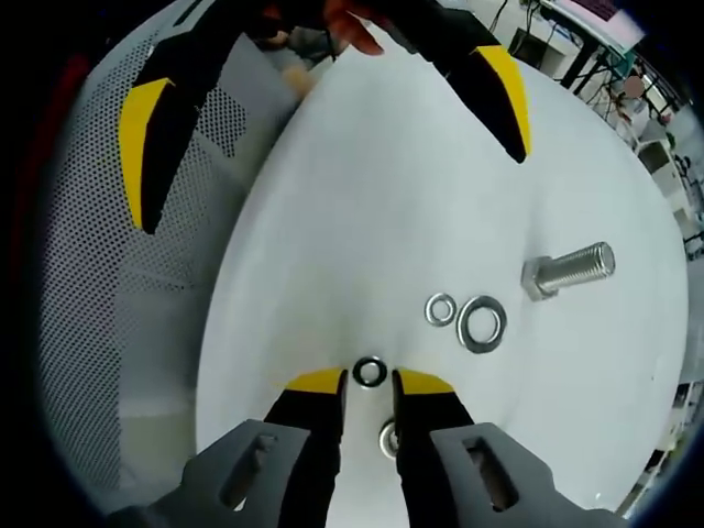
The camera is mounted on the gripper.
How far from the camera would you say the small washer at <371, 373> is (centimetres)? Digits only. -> 12.2
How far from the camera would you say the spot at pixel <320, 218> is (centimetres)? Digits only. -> 14.1
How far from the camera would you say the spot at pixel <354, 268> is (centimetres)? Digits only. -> 13.4
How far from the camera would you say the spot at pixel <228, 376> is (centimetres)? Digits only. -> 12.2
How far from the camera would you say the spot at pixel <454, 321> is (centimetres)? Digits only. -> 12.7
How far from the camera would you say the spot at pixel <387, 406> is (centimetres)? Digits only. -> 11.7
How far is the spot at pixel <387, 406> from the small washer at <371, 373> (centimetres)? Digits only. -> 2.3
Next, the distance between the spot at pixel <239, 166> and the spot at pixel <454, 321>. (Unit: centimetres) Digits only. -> 18.3
